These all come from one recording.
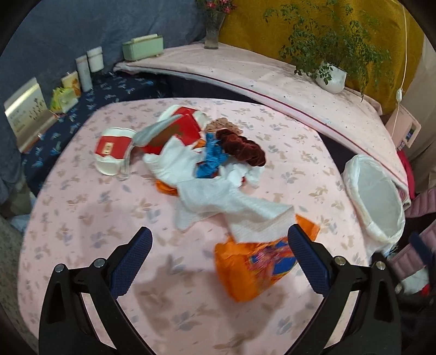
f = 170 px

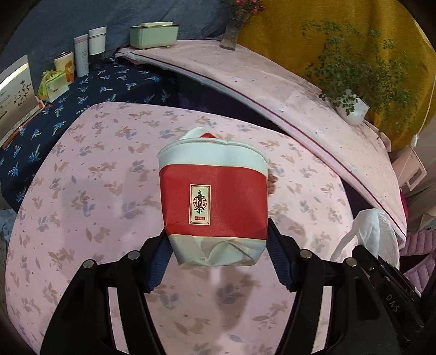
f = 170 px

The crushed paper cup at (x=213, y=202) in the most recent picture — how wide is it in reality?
The crushed paper cup at (x=213, y=202) in the most recent picture measures 7.1 cm across.
